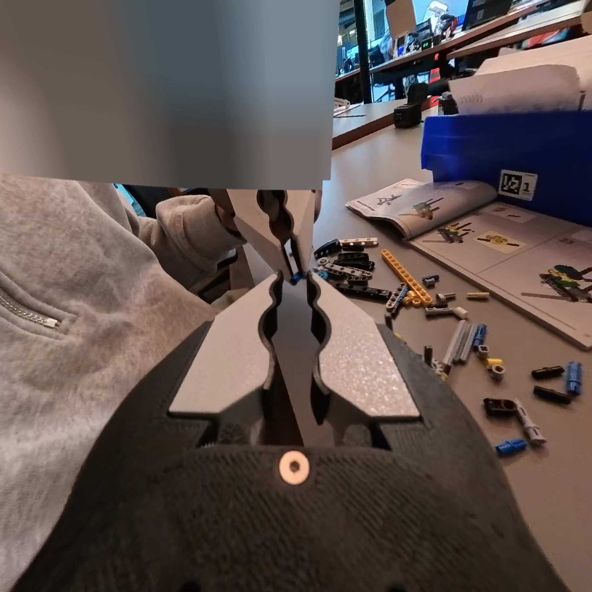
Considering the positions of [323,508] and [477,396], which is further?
[477,396]

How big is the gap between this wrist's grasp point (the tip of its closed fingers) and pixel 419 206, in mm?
261

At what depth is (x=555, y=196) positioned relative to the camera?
0.255m

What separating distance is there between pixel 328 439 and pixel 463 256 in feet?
0.749

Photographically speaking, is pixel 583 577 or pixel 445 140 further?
pixel 445 140

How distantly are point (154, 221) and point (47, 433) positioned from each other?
28.8cm

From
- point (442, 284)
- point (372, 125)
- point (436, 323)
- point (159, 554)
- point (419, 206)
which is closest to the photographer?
point (159, 554)

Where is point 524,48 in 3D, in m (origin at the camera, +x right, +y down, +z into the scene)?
(1.454, -1.576, 1.582)

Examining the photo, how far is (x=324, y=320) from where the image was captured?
0.099 meters

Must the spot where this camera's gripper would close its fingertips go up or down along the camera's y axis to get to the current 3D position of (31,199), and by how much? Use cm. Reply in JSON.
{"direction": "up", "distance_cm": 5.4}

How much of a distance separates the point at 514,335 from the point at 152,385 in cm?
24.0

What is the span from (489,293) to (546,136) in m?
0.163

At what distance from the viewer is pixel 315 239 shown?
0.400m

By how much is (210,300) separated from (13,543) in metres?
0.400

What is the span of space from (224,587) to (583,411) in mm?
210

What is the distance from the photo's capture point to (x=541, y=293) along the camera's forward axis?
20.5cm

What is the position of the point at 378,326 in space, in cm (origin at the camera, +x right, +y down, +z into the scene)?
(3.1, 1.1, 9.3)

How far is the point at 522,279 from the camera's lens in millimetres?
220

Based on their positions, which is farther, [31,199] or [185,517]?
[31,199]

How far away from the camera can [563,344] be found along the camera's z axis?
17.5 cm

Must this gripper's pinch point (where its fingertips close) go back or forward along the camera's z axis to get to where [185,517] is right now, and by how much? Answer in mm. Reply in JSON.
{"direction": "back", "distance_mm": 109}

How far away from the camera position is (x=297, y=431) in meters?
0.191

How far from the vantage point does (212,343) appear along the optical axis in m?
0.085

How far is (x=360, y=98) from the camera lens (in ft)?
12.678

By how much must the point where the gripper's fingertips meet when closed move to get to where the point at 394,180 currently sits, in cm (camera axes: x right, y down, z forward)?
(18.8, -20.5, 32.1)

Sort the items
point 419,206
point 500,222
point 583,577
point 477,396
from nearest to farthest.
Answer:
point 583,577, point 477,396, point 500,222, point 419,206

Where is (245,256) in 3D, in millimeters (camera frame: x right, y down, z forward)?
(-93, -72, 460)
